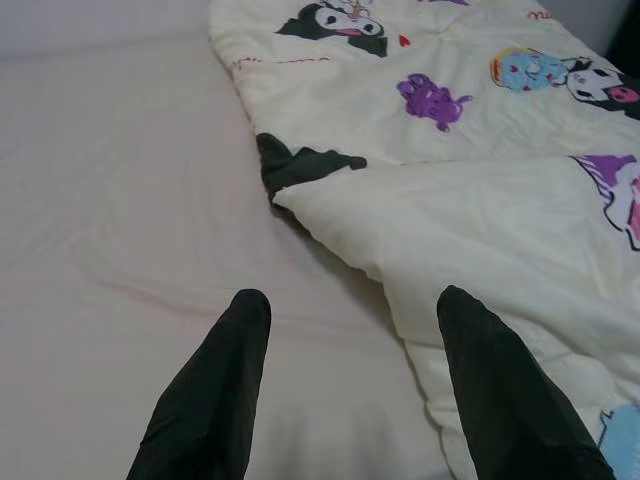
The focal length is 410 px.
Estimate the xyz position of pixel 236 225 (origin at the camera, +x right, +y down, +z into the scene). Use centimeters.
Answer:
(-10.1, -1.5, 47.5)

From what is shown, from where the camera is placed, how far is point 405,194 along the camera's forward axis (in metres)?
0.329

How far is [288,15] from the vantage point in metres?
0.716

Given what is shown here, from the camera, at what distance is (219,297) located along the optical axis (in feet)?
1.361

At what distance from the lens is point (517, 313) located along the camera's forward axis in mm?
273

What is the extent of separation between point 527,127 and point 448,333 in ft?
1.699

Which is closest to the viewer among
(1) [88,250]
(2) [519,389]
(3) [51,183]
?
(2) [519,389]

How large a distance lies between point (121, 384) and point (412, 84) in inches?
19.83

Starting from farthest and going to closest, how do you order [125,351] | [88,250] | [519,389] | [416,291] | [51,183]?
[51,183], [88,250], [125,351], [416,291], [519,389]

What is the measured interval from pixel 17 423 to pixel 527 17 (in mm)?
942

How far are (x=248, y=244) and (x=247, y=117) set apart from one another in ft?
0.807

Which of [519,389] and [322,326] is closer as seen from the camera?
[519,389]

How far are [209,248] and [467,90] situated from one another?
1.369ft

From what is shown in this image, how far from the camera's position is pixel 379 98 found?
546 mm

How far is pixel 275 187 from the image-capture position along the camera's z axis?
1.501 feet

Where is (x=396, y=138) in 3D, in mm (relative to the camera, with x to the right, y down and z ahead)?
(88, -123, 502)

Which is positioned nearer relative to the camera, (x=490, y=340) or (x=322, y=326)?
(x=490, y=340)

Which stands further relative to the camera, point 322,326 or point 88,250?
point 88,250

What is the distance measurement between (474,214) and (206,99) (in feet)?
1.637

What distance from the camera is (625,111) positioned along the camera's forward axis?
0.550 meters

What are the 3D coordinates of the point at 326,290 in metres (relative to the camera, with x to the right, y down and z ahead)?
(0.002, 0.052, 0.417)

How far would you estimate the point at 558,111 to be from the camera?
0.555 meters

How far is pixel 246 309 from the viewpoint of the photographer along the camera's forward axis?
0.312 feet
